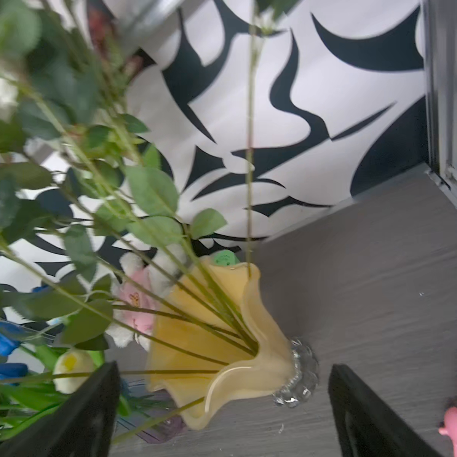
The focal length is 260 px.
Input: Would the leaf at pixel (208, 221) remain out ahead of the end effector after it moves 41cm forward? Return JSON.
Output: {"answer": false}
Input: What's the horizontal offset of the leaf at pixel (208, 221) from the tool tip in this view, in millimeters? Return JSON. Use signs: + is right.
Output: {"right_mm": -32}
